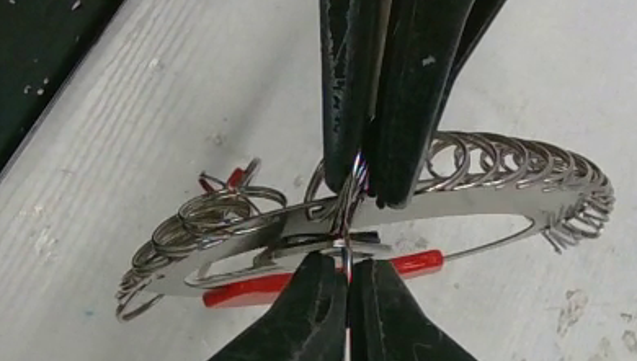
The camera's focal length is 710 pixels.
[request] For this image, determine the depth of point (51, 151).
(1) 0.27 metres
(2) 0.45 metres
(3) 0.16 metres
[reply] 1
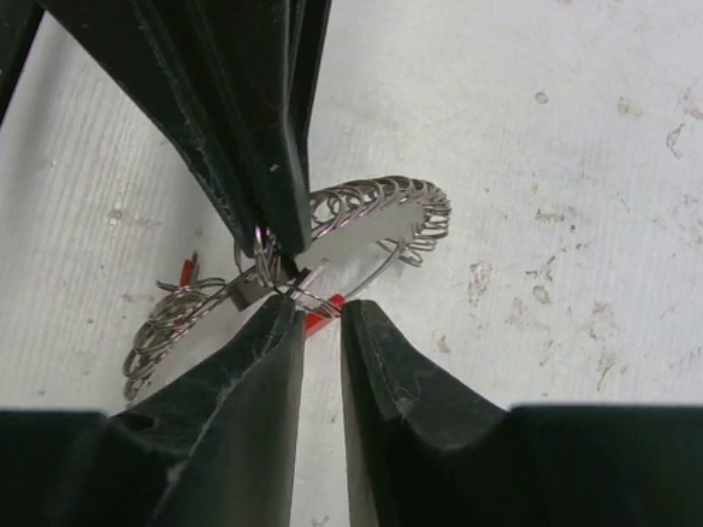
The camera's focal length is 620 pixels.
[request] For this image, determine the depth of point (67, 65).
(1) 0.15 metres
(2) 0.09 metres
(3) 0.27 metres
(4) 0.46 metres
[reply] 3
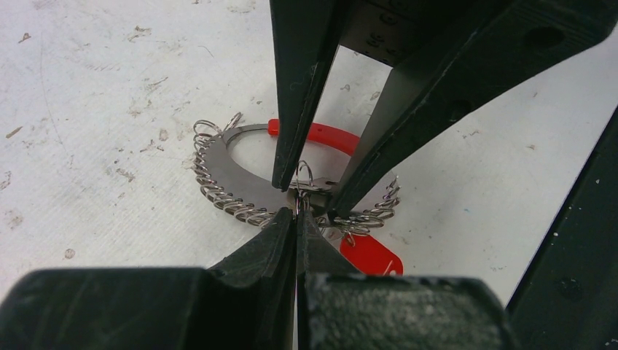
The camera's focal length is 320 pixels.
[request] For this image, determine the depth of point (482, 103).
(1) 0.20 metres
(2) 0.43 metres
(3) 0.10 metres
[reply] 3
